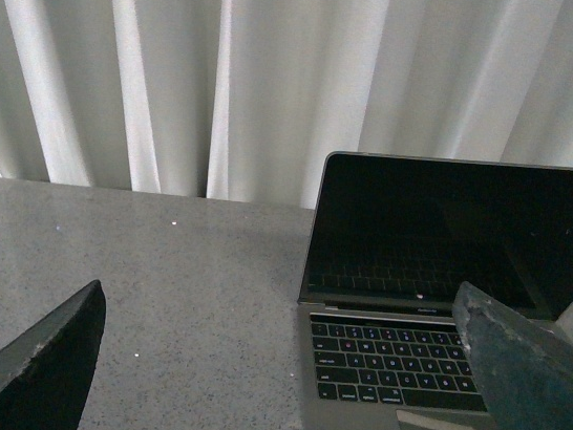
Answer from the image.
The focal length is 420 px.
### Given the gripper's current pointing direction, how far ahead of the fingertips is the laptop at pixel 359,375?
I'd say 0.194 m.

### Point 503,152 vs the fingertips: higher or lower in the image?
Point 503,152 is higher in the image.

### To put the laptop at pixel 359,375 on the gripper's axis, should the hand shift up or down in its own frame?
Move down.

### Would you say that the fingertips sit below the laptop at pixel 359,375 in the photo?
No.

